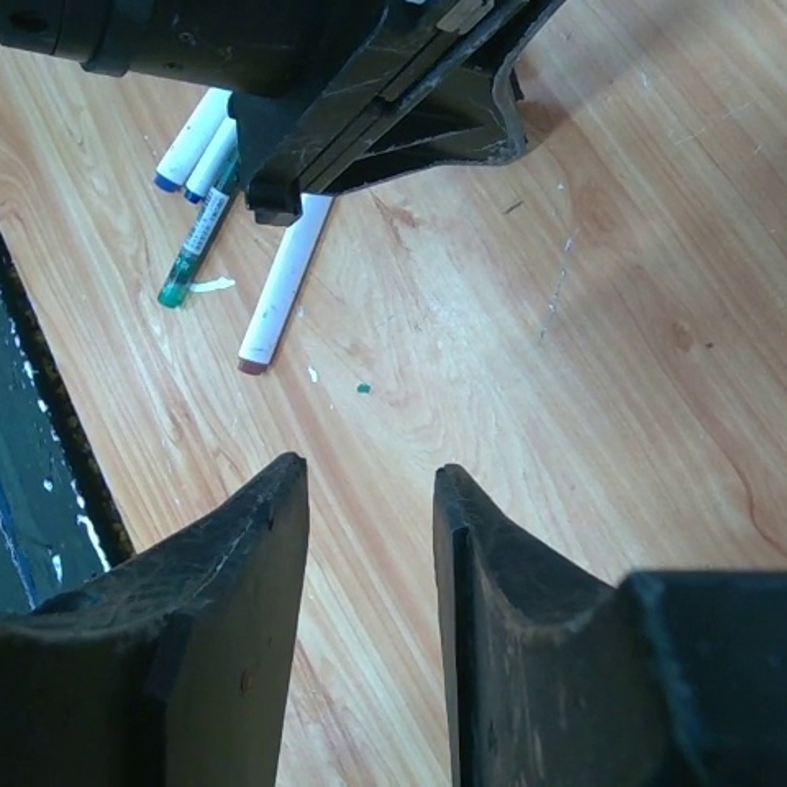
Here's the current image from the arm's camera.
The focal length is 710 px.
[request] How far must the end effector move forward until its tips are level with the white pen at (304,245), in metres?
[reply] 0.143
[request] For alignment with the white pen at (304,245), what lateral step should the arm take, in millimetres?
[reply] 32 left
